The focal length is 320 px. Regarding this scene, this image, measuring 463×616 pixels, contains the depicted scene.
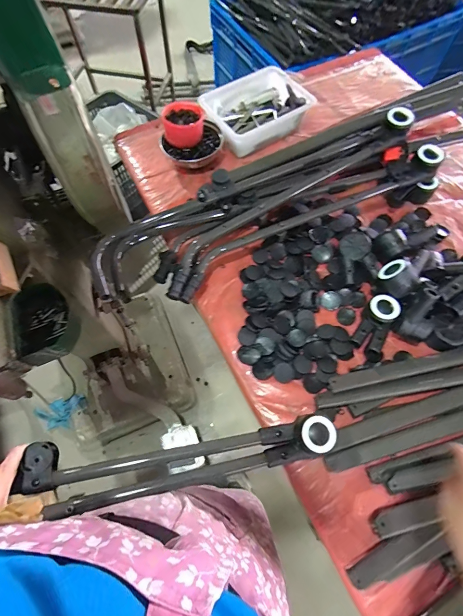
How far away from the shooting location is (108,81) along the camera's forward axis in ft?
7.093

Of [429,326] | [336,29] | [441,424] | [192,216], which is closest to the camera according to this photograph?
[441,424]

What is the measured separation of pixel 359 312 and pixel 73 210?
2.411ft

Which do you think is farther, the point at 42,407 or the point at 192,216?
the point at 42,407

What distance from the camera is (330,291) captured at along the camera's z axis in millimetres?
623

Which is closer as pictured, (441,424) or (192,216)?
(441,424)

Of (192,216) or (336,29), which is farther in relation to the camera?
(336,29)

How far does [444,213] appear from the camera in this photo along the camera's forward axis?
0.727 meters

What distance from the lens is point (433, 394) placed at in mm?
520

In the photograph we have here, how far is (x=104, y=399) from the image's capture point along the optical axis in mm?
1236

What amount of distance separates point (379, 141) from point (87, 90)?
7.417 feet

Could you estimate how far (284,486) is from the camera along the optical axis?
121.5cm

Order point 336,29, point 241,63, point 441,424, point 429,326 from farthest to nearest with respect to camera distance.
point 241,63, point 336,29, point 429,326, point 441,424

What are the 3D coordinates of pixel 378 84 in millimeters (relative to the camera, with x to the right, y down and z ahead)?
(426, -651, 941)

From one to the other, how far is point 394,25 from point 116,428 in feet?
6.914

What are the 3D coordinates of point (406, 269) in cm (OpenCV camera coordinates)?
(29.5, -6.5, 54.6)

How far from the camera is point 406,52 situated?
1.494 metres

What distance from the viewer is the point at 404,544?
0.442 m

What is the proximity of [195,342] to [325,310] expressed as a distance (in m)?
0.915

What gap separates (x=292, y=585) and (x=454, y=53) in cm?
256.5

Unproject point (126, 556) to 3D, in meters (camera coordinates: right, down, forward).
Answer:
(-0.069, 0.164, 0.213)

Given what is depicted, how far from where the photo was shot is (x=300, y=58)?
1.281 metres

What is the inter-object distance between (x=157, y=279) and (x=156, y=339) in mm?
819
